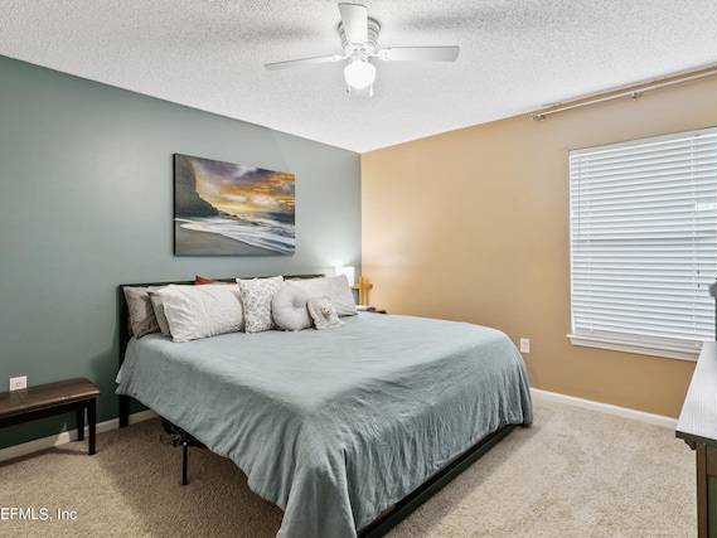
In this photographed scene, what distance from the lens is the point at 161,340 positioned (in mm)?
2544

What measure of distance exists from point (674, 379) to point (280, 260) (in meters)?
3.35

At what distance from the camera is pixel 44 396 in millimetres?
2295

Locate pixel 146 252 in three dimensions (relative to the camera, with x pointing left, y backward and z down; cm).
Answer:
(167, -304, -13)

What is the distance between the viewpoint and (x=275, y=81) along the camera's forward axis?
2810 mm

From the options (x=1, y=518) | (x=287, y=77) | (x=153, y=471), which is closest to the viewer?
(x=1, y=518)

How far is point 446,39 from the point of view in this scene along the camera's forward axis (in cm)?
235

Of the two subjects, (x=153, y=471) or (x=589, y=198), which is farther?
(x=589, y=198)

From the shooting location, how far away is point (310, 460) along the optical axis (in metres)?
1.39

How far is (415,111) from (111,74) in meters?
2.34

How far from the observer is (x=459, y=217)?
4008 mm

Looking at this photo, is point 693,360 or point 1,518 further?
point 693,360

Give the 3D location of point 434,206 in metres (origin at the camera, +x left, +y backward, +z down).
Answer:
(-0.79, -4.19, -0.66)

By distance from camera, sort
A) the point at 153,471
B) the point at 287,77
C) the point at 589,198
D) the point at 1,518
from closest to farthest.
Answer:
the point at 1,518, the point at 153,471, the point at 287,77, the point at 589,198

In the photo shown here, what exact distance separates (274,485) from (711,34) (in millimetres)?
3297

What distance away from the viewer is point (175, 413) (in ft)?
7.03

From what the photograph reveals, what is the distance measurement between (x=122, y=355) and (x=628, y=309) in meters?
3.85

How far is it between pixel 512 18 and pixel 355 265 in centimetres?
310

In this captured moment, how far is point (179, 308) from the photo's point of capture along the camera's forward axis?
102 inches

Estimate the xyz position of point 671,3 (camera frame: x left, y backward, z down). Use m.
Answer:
(-1.56, -2.05, -1.33)

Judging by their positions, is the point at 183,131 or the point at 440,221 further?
the point at 440,221

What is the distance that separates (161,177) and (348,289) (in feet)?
6.07

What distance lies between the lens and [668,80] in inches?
114
